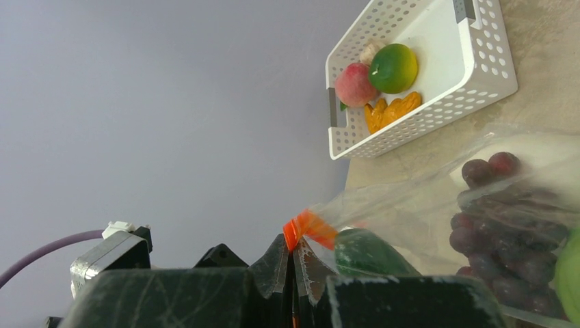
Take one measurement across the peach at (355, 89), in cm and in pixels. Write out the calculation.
Actual span ≈ 7.0 cm
Edges: (347, 67), (362, 105)
Span in pixels = √((362 − 347)² + (105 − 67)²) = 41 px
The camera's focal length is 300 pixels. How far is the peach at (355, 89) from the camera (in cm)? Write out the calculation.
Distance = focal length × actual span / span in pixels = 300 × 7.0 / 41 = 51.2 cm
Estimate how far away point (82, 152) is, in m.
0.499
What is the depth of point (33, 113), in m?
0.463
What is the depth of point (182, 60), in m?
0.514
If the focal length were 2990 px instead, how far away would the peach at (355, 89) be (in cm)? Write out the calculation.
Distance = focal length × actual span / span in pixels = 2990 × 7.0 / 41 = 510.5 cm
